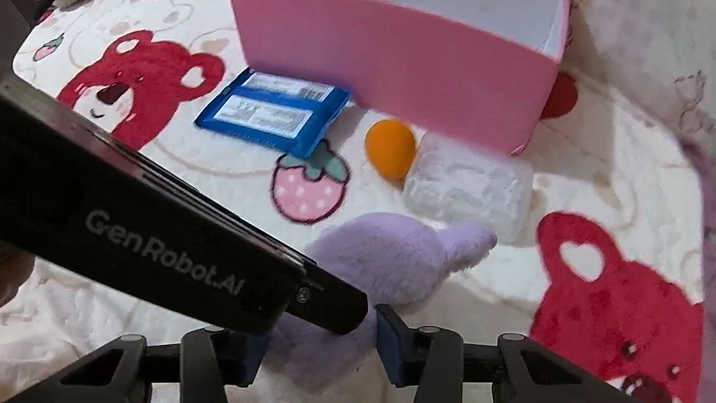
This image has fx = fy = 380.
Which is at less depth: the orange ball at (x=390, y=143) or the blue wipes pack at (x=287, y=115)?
The orange ball.
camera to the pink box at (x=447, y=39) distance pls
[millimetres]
It's 234 mm away.
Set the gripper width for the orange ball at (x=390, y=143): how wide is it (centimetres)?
My estimate is 4.0 cm.
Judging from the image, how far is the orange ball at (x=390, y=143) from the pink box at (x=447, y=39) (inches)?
Estimated: 3.5 in.
